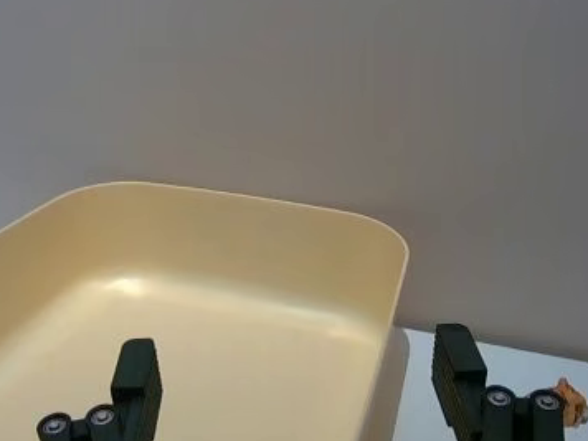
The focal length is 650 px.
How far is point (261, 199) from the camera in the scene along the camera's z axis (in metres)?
0.46

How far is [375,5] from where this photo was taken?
38.0 centimetres

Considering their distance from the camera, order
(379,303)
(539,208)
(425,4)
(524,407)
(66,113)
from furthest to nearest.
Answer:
1. (66,113)
2. (379,303)
3. (539,208)
4. (425,4)
5. (524,407)

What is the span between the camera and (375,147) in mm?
419

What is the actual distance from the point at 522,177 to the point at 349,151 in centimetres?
10.9

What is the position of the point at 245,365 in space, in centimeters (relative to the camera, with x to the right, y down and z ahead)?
(-3.2, 9.4, 42.1)

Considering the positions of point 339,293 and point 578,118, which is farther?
point 339,293

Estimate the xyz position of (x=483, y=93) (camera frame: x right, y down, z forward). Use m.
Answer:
(0.111, -0.075, 0.385)

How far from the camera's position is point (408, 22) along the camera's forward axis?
0.38 metres

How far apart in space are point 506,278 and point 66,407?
0.29m

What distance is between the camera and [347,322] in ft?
1.48

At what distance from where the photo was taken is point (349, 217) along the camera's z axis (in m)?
0.44

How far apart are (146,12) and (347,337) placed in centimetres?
25.5

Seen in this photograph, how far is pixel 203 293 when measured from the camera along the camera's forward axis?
1.577 feet

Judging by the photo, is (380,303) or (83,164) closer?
(380,303)

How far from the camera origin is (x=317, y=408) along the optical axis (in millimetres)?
389

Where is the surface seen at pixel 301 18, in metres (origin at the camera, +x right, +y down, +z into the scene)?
(0.004, -0.123, 0.396)

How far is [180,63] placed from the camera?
17.00 inches

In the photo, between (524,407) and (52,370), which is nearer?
(524,407)

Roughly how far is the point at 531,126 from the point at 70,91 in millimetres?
315

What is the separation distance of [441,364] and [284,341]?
0.894 ft

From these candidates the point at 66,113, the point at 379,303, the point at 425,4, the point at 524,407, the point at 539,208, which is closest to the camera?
the point at 524,407

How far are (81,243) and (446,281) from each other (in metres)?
0.26
